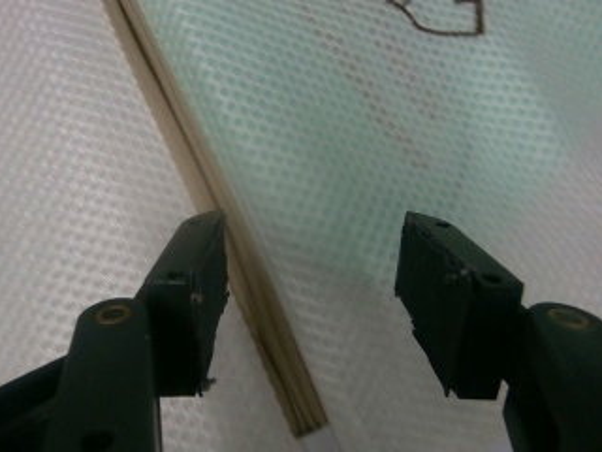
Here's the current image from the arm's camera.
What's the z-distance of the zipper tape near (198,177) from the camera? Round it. 14 centimetres
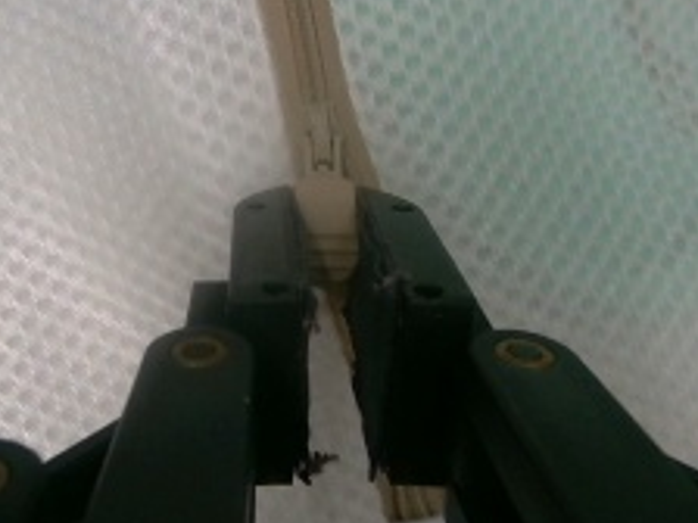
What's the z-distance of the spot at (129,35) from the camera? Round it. 13 centimetres
